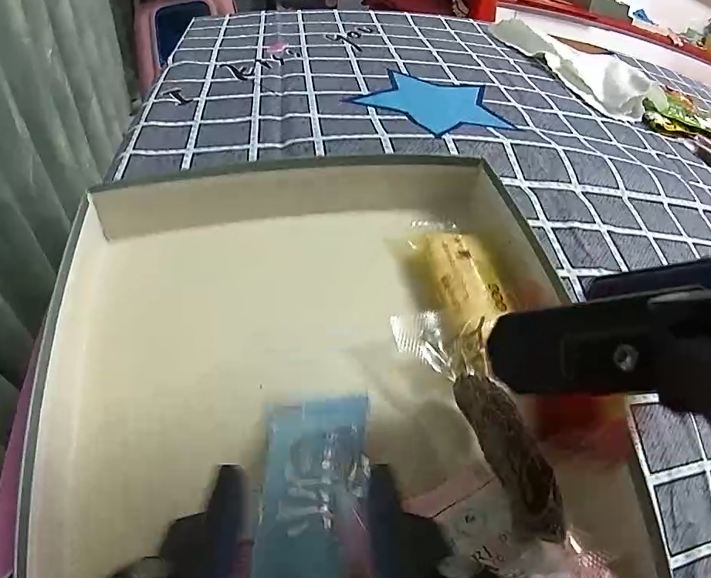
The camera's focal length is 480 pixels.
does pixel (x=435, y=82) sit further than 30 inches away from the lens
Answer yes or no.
No.
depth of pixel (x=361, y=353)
About 7.5 inches.
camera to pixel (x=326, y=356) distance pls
Pixel (x=326, y=356) sits about 7.4 inches away.
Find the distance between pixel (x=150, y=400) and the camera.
Maybe 6.6 inches.
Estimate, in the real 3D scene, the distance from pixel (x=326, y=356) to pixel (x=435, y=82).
About 11.1 inches apart.
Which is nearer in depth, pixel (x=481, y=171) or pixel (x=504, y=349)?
The closer one is pixel (x=504, y=349).
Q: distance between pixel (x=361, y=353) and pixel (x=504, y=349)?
Around 3.4 inches, point to point.
